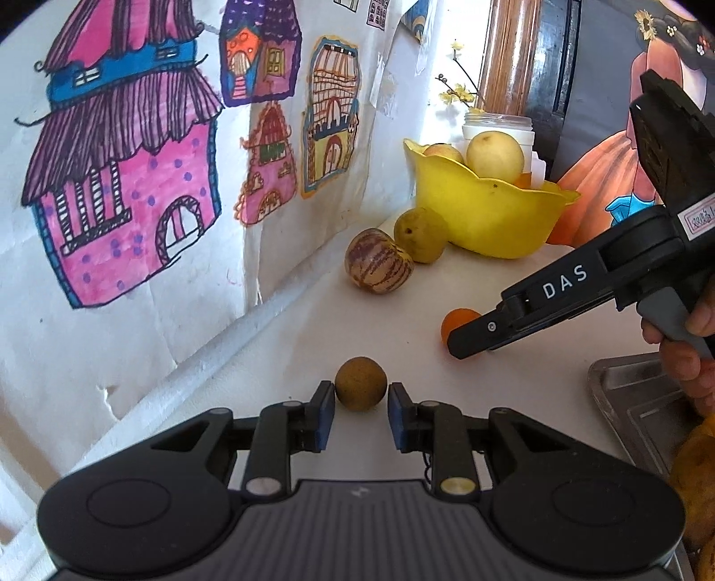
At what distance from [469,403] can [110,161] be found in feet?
0.668

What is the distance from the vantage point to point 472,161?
268 millimetres

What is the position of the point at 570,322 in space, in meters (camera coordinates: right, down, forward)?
(0.202, 0.013, 0.272)

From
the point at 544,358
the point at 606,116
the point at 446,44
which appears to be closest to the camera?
the point at 544,358

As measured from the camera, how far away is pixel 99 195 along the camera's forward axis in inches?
2.90

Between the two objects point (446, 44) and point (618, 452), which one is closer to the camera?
point (618, 452)

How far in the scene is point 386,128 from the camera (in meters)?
0.302

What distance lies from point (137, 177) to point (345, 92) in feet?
0.517

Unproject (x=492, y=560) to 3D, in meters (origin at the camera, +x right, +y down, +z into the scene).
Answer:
(0.021, 0.041, 0.039)

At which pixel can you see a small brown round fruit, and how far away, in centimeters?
[360, 383], 14.7 centimeters

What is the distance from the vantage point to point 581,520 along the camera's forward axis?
0.041m

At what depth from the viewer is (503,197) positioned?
0.278 meters

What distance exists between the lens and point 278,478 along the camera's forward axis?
0.203 ft

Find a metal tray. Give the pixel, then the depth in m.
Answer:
(634, 402), 0.187 m

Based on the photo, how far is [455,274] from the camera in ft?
1.014

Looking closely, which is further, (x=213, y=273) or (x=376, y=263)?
(x=376, y=263)

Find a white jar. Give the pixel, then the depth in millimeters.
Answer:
(498, 128), 279 millimeters

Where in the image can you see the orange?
[457, 320]

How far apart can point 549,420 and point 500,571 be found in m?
0.170

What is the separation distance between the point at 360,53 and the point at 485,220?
0.648 feet

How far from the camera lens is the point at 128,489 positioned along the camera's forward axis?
0.155ft
